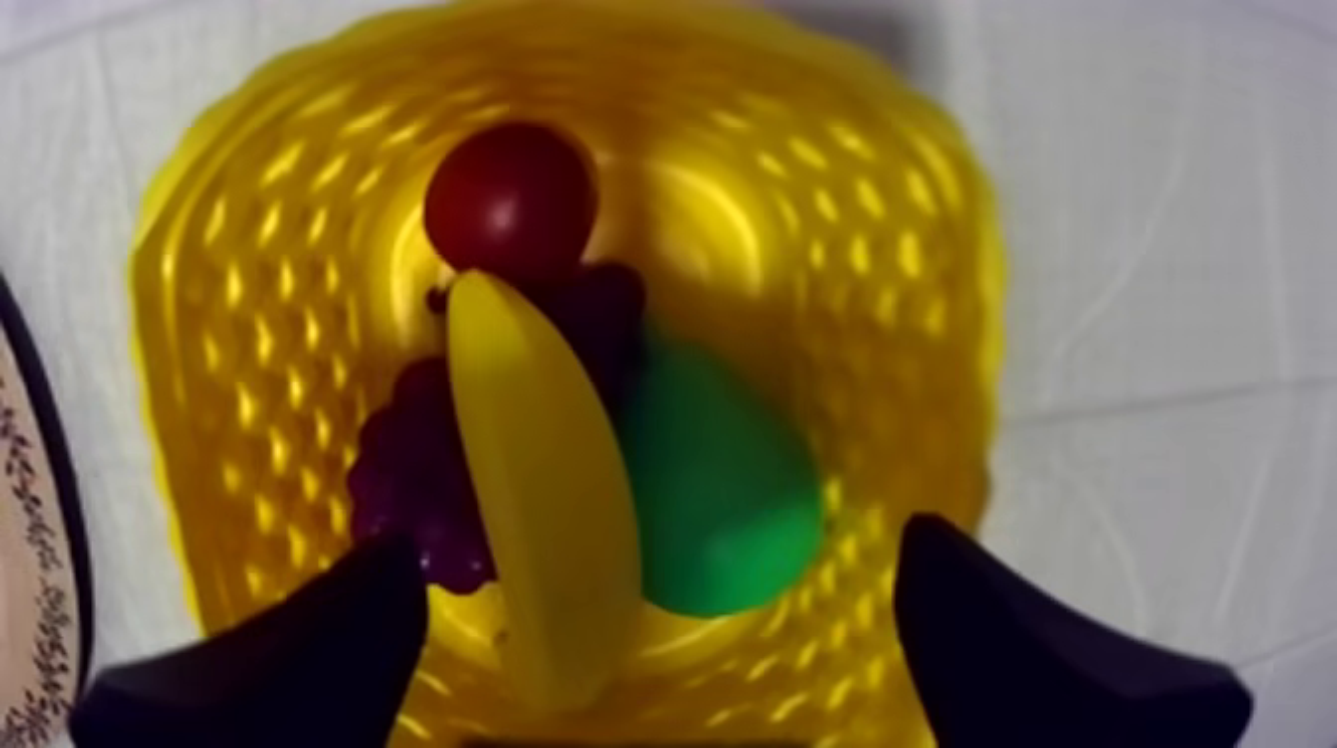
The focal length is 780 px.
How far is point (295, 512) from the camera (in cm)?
18.7
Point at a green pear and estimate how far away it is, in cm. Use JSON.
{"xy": [727, 488], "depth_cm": 20.8}
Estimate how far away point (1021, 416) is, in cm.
27.2
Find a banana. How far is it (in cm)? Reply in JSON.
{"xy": [540, 520], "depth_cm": 16.6}
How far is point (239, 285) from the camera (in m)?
0.160
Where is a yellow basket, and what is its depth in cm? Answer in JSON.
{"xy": [259, 239], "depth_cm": 16.4}
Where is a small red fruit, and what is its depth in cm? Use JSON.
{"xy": [510, 195], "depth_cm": 19.6}
